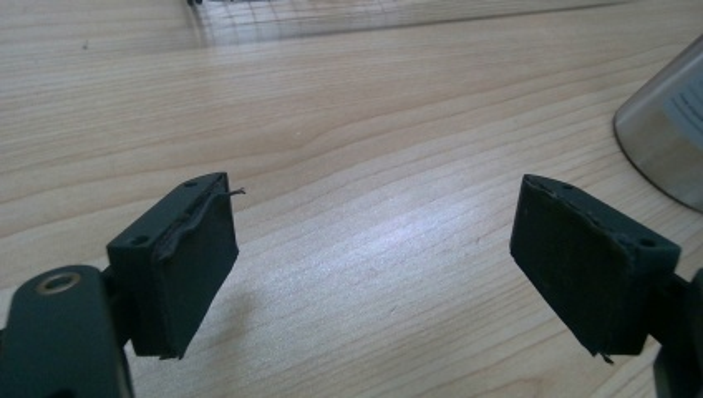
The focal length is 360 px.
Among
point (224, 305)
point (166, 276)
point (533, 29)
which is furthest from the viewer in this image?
point (533, 29)

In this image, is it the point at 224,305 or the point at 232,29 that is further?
the point at 232,29

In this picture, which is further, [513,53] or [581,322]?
[513,53]

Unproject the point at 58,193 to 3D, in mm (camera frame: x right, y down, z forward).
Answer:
(-109, -2, 133)

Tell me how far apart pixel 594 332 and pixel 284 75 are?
6.62 inches

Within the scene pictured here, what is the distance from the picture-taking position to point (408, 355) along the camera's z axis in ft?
0.409

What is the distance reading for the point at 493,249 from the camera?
6.04 inches

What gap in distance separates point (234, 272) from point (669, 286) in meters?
0.120

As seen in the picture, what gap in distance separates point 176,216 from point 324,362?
0.072m

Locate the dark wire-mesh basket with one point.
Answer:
(332, 17)

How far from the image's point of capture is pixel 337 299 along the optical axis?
0.131m

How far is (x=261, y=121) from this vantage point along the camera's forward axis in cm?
16.8

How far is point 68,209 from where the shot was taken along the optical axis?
0.131 metres

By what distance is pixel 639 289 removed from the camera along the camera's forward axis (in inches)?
2.64

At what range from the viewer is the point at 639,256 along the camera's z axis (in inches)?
2.57

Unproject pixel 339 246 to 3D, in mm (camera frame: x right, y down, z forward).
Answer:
(-5, 18, 142)

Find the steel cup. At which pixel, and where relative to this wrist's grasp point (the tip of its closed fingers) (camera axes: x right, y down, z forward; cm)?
(669,138), offset (14.9, -3.3, 6.8)

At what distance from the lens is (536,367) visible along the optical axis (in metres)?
0.130

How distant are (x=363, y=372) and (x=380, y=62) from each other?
0.161m
